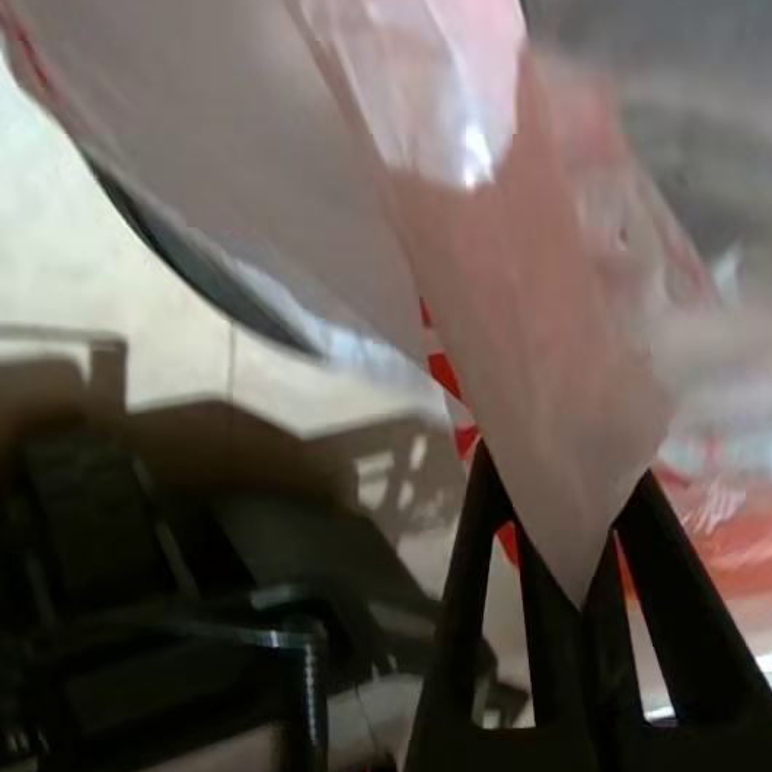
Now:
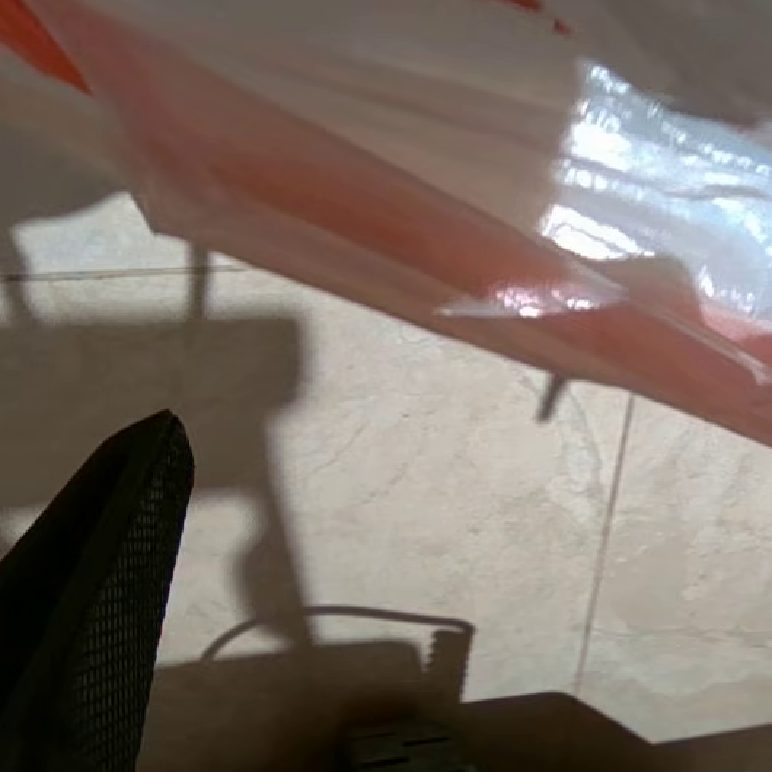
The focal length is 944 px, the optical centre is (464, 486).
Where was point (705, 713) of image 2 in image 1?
[346, 408]
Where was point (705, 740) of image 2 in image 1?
[348, 432]
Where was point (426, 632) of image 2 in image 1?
[83, 351]
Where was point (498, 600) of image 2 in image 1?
[148, 317]
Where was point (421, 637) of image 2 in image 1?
[79, 354]
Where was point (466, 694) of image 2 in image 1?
[130, 404]
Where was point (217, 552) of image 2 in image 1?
out of view
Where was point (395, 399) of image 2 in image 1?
[18, 133]
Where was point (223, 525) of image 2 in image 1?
out of view
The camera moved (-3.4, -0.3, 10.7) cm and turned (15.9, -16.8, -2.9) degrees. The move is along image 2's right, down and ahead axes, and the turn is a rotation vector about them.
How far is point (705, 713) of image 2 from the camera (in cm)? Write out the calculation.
In image 1: (346, 408)
Lens distortion: small
With the camera's turn undone = (346, 408) rotated by (-15.9, 16.8, 2.9) degrees = (624, 676)
Shift in x = 624 - 705 = -81 px
Pixels from centre = 624 - 464 = 160 px
Depth = (focal length · move right - pixels from centre · move ahead) / shift = (944 · (-3.4) - 160 · 10.7) / (-81) = (-3209.6 - 1712) / (-81) = -4921.6 / (-81) = 60.8 cm
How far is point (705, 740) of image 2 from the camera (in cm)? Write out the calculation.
In image 1: (348, 432)
Lens distortion: small
With the camera's turn undone = (348, 432) rotated by (-15.9, 16.8, 2.9) degrees = (625, 701)
Shift in x = 625 - 705 = -80 px
Pixels from centre = 625 - 464 = 161 px
Depth = (focal length · move right - pixels from centre · move ahead) / shift = (944 · (-3.4) - 161 · 10.7) / (-80) = (-3209.6 - 1722.7) / (-80) = -4932.3 / (-80) = 61.7 cm
